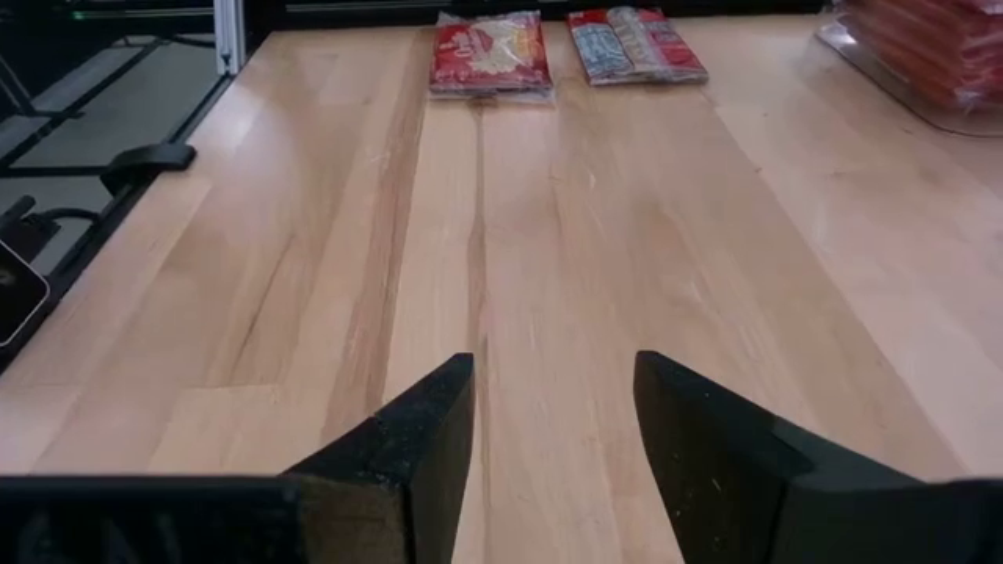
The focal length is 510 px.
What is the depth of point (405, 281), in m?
0.277
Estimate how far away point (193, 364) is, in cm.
24.1
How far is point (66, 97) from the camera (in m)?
2.339
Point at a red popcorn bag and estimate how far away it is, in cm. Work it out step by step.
Pixel: (489, 63)
Opposite edges: (434, 56), (546, 56)
Apparent size = 546 - 434 = 112 px
True size ≈ 9.9 cm
Distance = focal length * true size / apparent size = 510 * 9.9 / 112 = 45.1 cm
